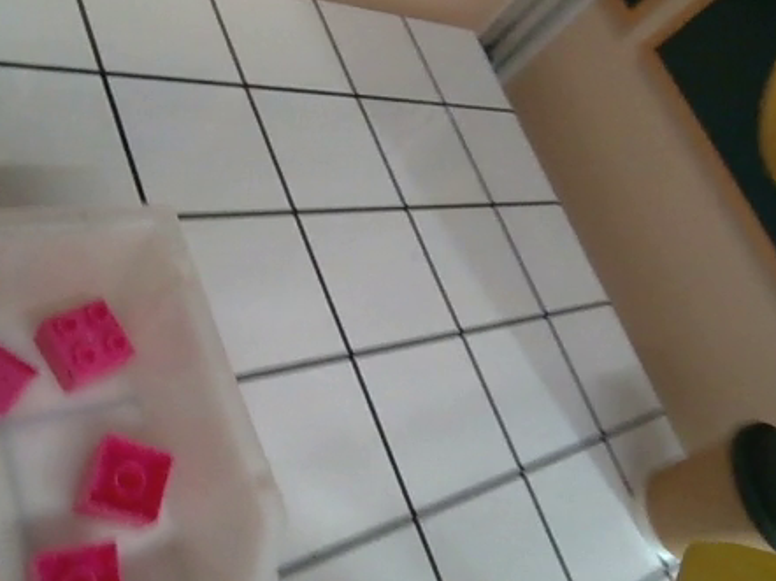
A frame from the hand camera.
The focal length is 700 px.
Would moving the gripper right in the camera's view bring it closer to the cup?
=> Yes.
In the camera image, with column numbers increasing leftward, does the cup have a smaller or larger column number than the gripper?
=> Smaller.
